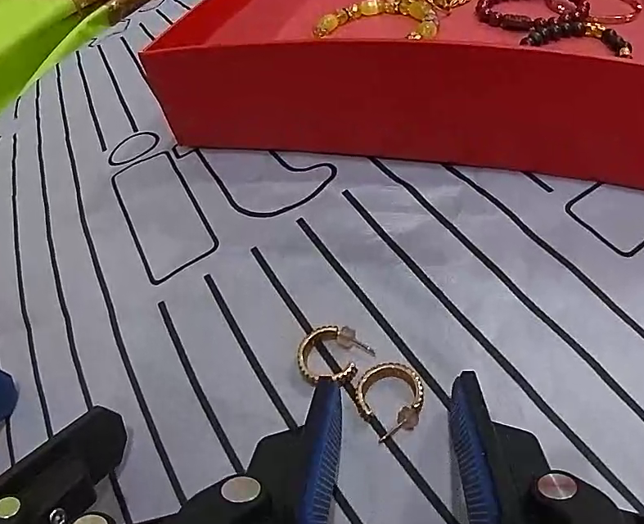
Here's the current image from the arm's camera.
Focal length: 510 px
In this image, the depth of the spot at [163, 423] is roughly 13.8 cm.
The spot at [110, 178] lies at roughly 21.9 cm from the camera.
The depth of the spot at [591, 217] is 14.9 cm.
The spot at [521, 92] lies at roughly 14.0 cm from the camera.
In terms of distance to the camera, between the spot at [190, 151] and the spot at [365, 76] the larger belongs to the spot at [190, 151].
